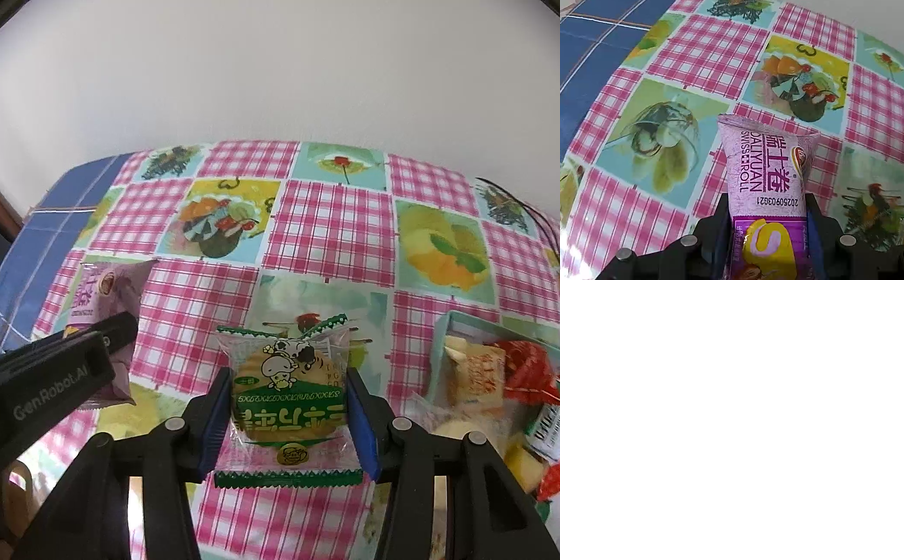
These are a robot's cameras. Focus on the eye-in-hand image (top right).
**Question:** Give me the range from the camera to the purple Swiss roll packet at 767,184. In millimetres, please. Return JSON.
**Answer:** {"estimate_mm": 97}

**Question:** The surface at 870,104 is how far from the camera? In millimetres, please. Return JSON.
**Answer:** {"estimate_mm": 233}

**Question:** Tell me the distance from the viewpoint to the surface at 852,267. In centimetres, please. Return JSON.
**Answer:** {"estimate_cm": 5.7}

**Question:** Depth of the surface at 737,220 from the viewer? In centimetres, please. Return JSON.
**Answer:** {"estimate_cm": 9.4}

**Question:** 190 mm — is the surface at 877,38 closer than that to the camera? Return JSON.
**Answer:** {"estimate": false}

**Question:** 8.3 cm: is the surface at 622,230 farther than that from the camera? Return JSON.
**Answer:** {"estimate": true}

